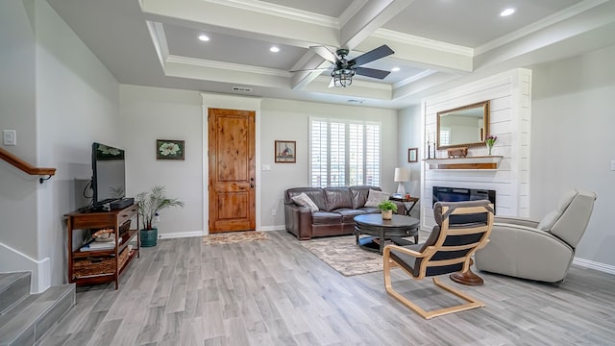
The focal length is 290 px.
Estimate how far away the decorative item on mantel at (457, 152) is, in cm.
515.0
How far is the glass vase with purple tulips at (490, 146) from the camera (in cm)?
456.6
